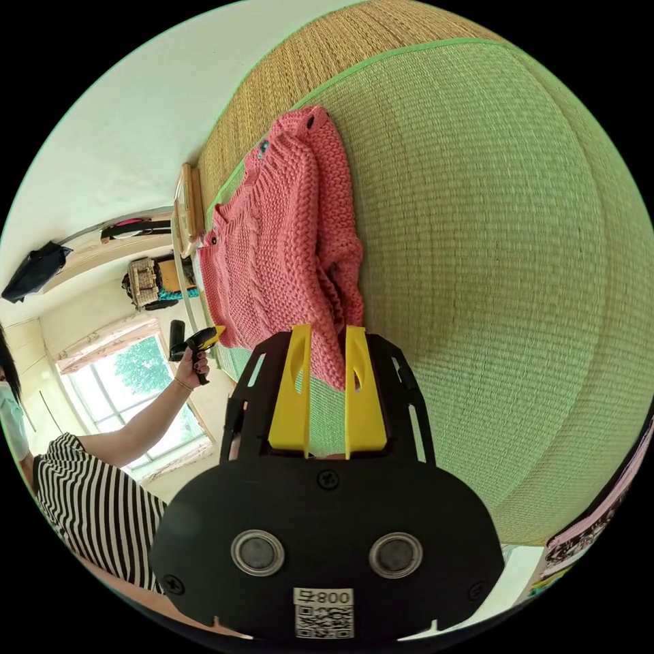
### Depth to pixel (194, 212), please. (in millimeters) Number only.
499

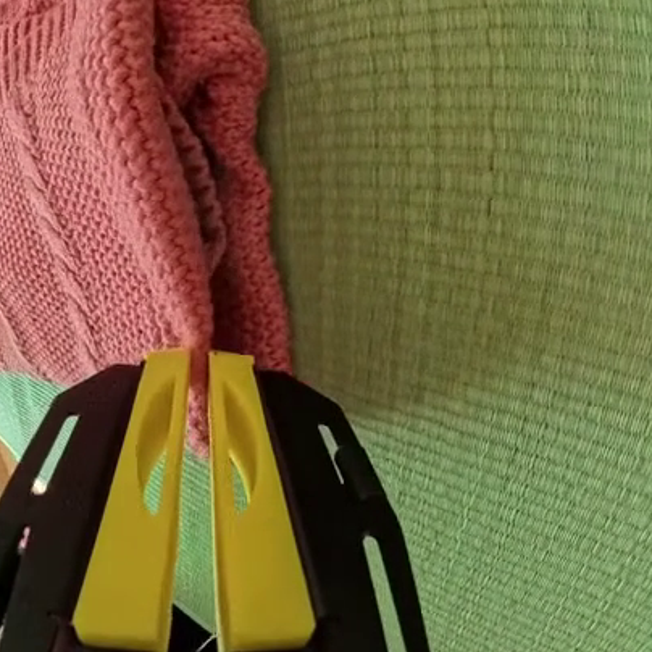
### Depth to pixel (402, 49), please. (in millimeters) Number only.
163

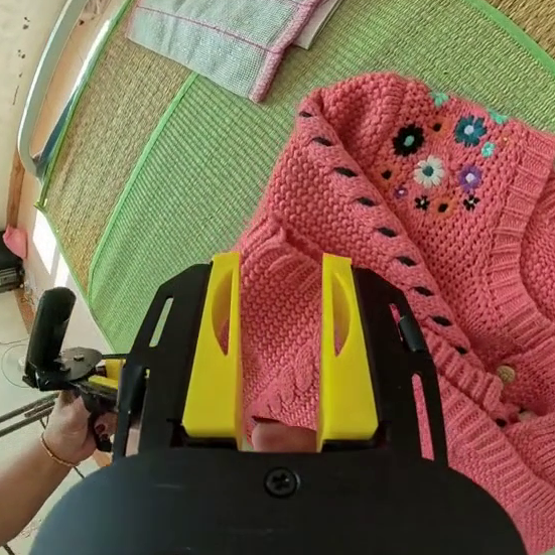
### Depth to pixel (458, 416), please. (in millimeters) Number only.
159

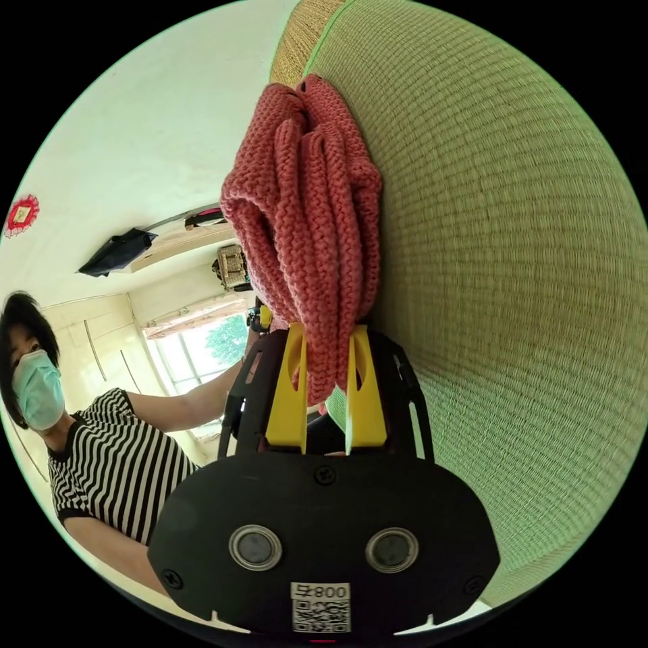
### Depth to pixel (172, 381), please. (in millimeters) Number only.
3230

